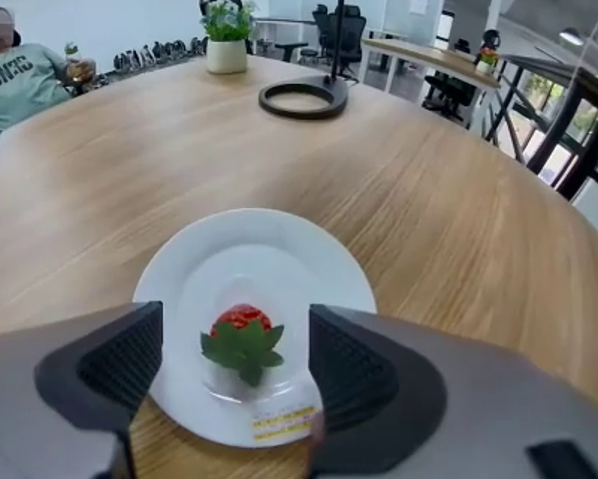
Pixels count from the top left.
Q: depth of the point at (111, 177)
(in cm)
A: 18 centimetres
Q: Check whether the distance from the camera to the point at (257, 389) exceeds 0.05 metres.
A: yes
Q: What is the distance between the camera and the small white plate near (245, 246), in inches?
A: 6 inches
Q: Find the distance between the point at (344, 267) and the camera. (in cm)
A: 16 centimetres
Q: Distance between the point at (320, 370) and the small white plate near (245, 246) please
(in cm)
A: 10 centimetres
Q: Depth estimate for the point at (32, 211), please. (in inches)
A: 5 inches
